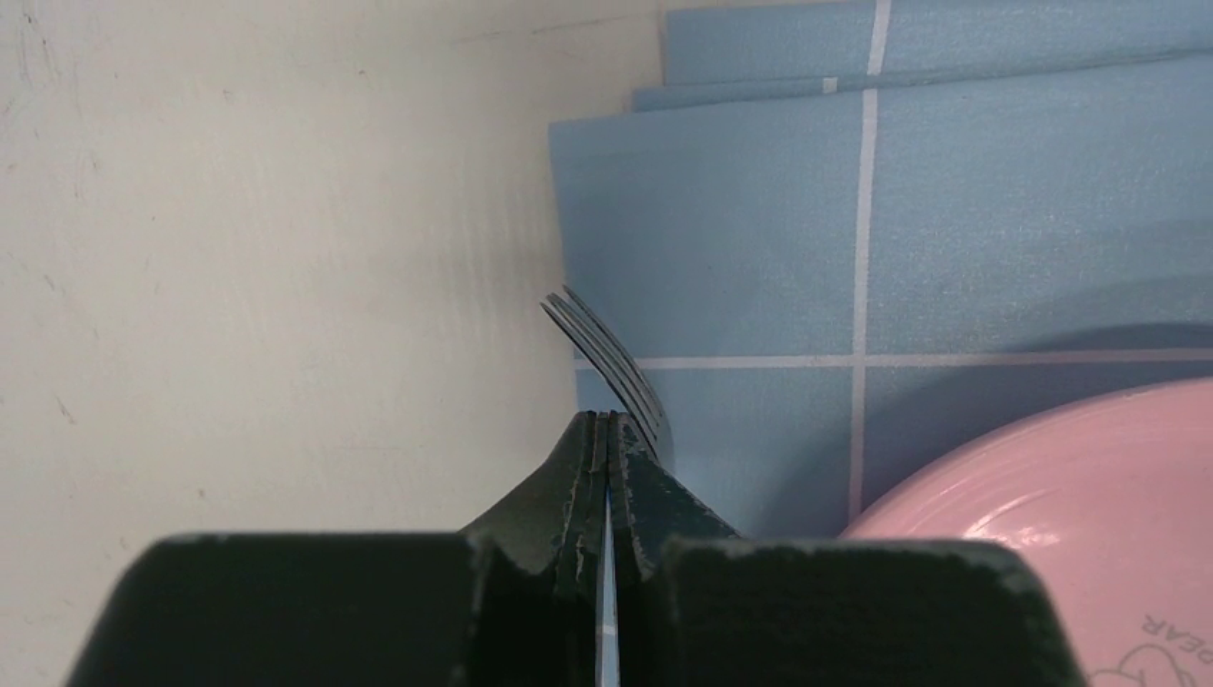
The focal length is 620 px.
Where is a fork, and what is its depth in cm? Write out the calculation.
Pixel: (570, 314)
Endpoints: (558, 293), (673, 447)
Size in the image = √((673 - 558)² + (447 - 293)²) = 192 px
Real size ≈ 5.1 cm
Depth = focal length × real size / size in the image = 620 × 5.1 / 192 = 16.5 cm
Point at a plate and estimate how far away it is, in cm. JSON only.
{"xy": [1080, 487], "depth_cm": 14.3}
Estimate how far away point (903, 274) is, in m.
0.144
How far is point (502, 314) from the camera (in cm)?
16.8
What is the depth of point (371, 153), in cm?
16.4
